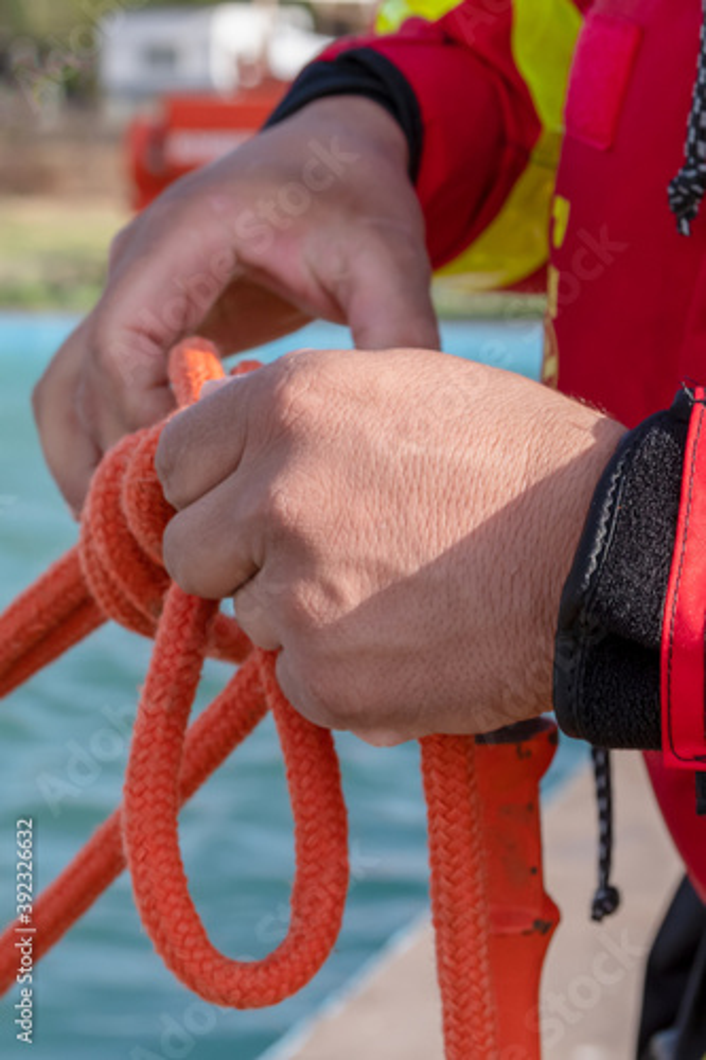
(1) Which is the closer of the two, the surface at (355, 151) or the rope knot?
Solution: It's the rope knot.
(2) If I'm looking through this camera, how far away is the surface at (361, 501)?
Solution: Approximately 50.2cm.
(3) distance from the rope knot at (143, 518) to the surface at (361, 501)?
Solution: 7.4cm or so.
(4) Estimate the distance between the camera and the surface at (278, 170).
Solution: 64.7cm, roughly.
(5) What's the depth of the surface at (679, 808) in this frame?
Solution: About 59.1cm.
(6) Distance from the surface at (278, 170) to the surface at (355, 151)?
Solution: Looks like 2.2cm.
